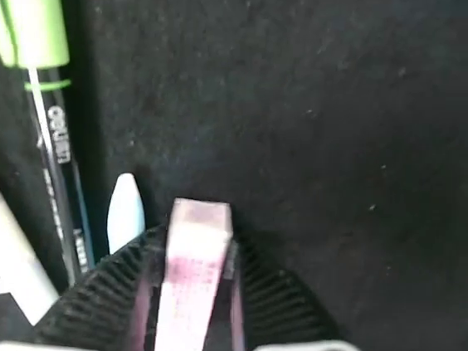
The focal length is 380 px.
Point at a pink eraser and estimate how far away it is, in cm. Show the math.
Pixel: (186, 309)
Endpoints: (162, 279), (218, 286)
Apparent size = sqrt((218 - 162)^2 + (286 - 279)^2) = 56 px
True size ≈ 1.8 cm
Depth = focal length * true size / apparent size = 380 * 1.8 / 56 = 12.2 cm
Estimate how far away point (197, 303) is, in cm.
12.5
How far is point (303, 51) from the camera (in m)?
0.10
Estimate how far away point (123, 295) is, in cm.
9.6
